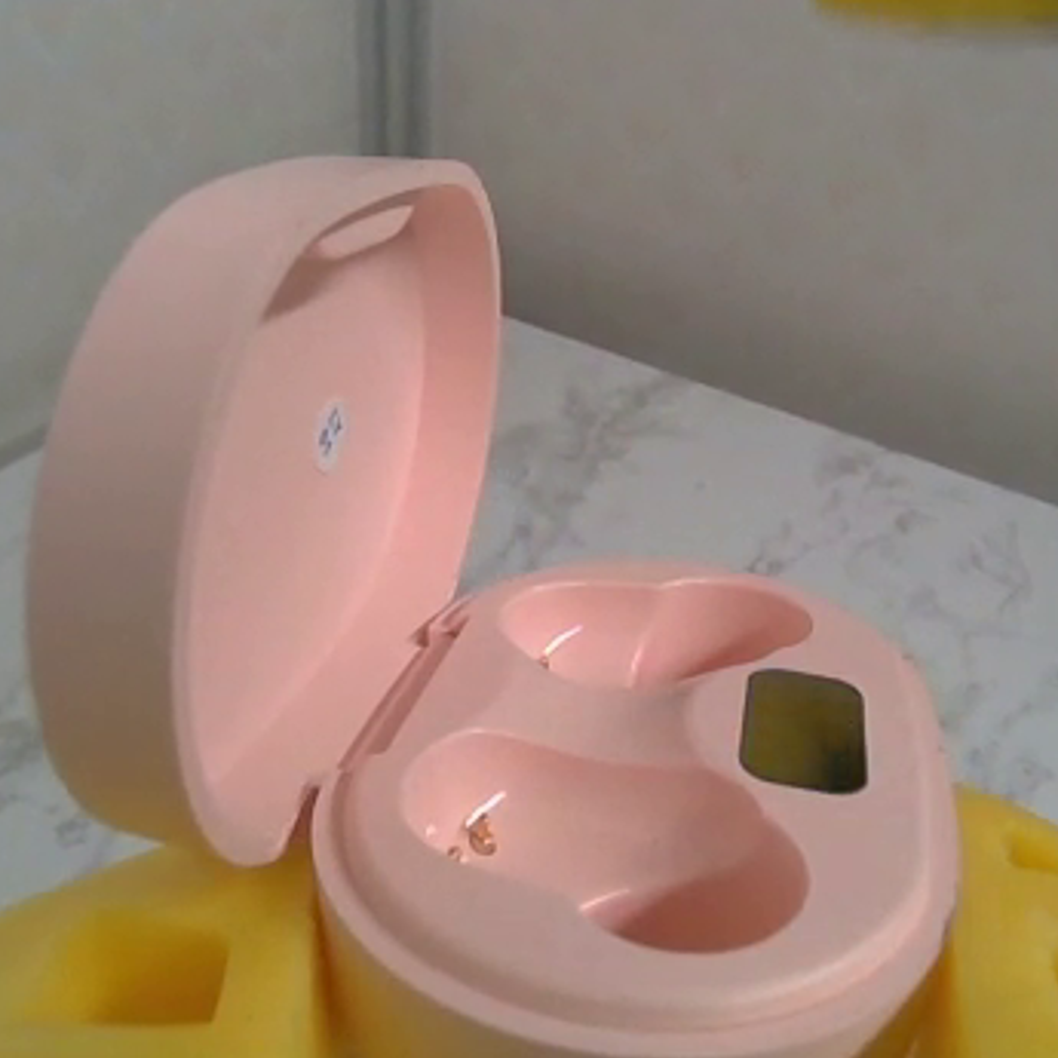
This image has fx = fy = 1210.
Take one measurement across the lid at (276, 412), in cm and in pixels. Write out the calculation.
Actual size: about 4.4 cm
Edge pixels: (169, 841), (340, 160)
Apparent size = sqrt((340 - 169)^2 + (841 - 160)^2) = 702 px
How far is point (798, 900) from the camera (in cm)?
6.8
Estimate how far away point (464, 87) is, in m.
0.809
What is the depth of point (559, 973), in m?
0.062
